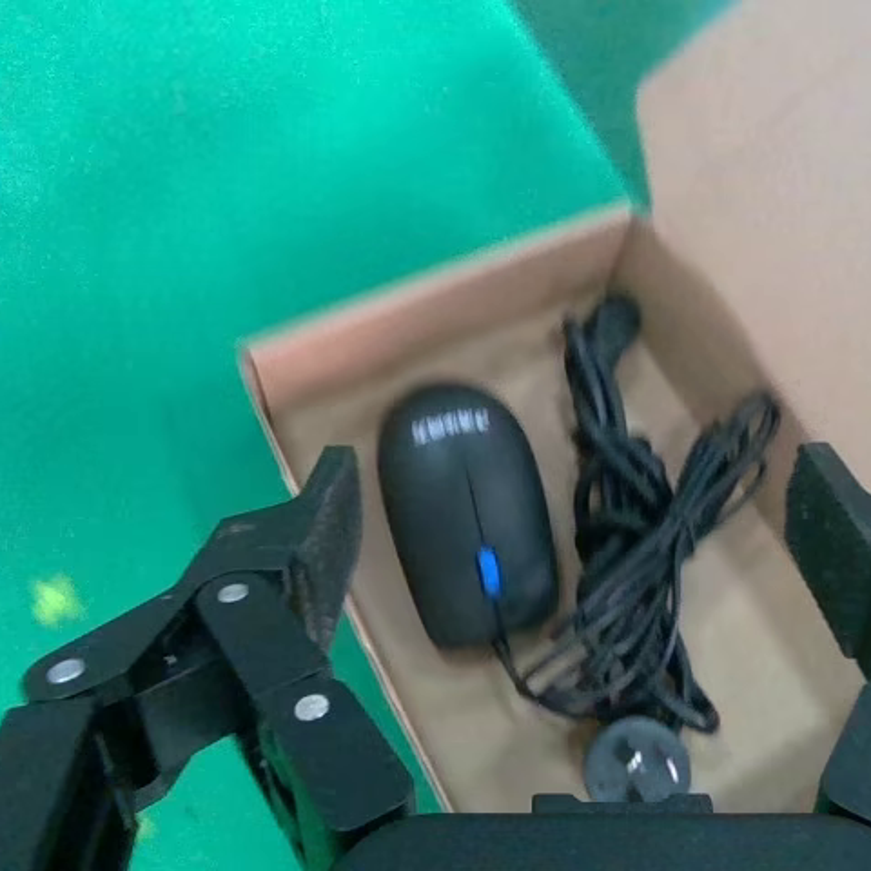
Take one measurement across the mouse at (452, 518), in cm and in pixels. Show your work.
Physical size ≈ 6.2 cm
Edges: (392, 536), (543, 492)
Apparent size = √((543 - 392)² + (536 - 492)²) = 157 px
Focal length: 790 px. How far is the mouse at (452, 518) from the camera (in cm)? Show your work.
Depth = focal length · physical size / apparent size = 790 · 6.2 / 157 = 31.2 cm
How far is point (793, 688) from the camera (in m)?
0.321
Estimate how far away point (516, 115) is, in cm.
44.6
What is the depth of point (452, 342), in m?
0.346
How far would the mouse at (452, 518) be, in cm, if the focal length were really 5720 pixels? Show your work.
Depth = focal length · physical size / apparent size = 5720 · 6.2 / 157 = 225.9 cm
